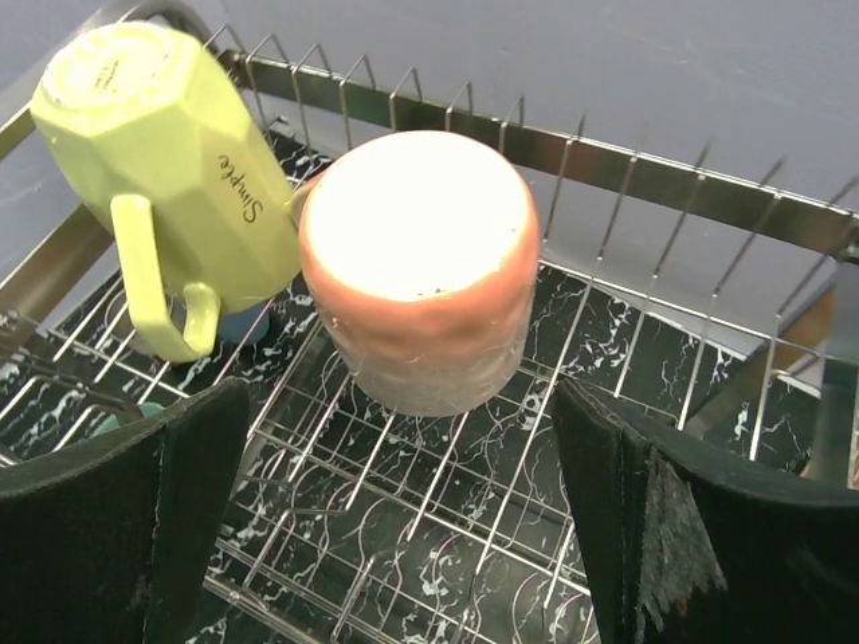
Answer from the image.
The mug @ [150, 133] — how far ahead of the fingertips along the approach axis, in m? Format: JSON
=> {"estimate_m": 0.087}
Exercise: find the lateral displacement from the fingertips to the mug @ [150, 133]. Use m. Format: JSON Count right as positive.
=> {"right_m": -0.088}
